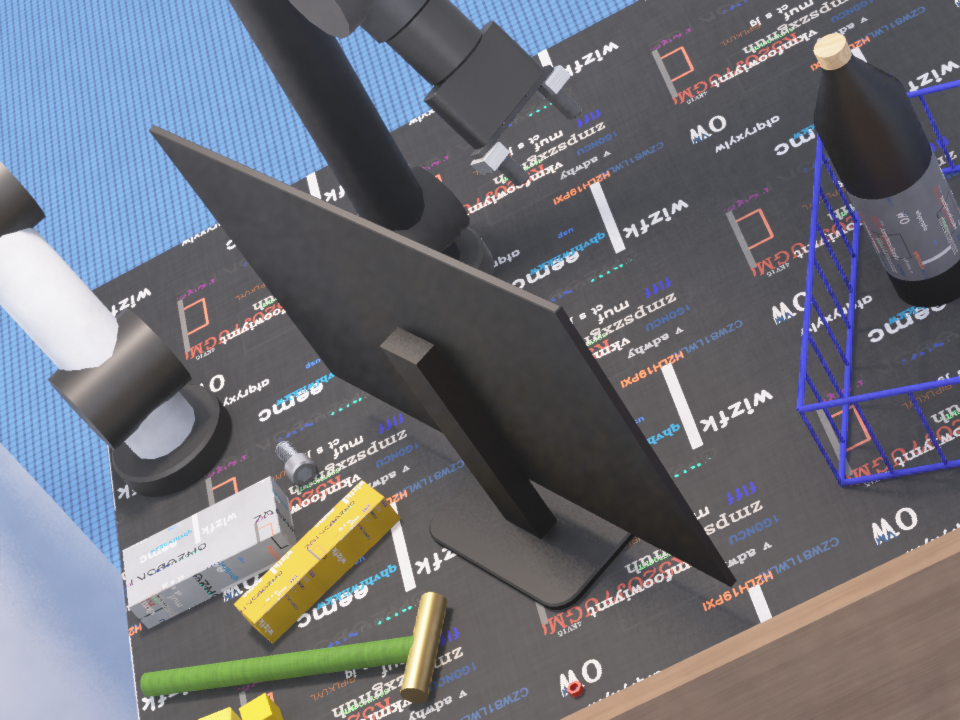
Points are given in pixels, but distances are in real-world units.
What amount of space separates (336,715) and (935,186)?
761mm

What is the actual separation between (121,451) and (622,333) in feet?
1.95

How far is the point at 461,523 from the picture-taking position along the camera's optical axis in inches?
94.12

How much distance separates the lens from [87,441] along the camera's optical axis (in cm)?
380.8

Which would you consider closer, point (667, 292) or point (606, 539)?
point (606, 539)

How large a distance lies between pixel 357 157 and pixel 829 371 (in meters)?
0.55

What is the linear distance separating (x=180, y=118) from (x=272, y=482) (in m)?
1.90

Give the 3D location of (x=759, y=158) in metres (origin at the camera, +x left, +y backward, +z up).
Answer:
(-0.300, -2.564, 0.216)

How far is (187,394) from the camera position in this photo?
268.4cm

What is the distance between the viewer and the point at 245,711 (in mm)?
2325

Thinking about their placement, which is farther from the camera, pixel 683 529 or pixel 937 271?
pixel 937 271

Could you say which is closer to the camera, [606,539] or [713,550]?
[713,550]

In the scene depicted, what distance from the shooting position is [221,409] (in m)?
2.65

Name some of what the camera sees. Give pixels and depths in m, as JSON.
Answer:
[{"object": "bottle", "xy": [889, 174], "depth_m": 2.186}, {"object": "box", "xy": [317, 561], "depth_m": 2.406}]

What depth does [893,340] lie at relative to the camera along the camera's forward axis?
2.30 meters

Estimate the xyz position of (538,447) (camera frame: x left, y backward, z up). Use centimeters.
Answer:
(-5.3, -218.5, -8.0)

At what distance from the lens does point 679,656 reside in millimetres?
2168

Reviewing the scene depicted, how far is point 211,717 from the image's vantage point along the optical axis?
2.33m
